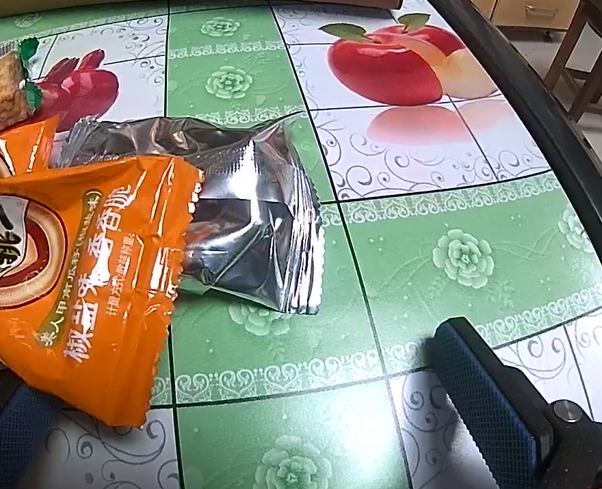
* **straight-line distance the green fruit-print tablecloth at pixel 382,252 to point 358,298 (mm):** 18
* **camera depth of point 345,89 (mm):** 174
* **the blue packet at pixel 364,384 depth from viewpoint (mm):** Not visible
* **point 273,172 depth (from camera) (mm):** 117
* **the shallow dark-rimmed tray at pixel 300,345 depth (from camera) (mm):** Not visible
